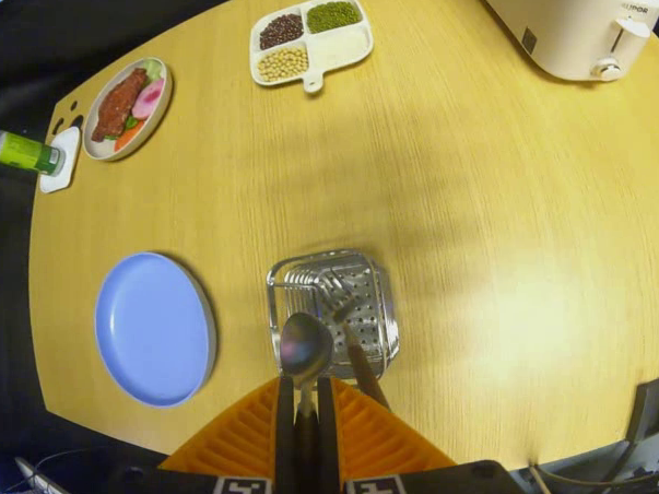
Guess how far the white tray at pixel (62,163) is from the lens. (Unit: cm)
53.8 centimeters
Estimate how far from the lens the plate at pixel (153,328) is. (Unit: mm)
391 millimeters
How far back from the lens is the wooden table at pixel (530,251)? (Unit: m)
0.264 meters
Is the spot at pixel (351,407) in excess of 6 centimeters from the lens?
Yes
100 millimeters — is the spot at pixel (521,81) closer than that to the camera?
No
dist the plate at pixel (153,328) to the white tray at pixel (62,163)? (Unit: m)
0.452 meters
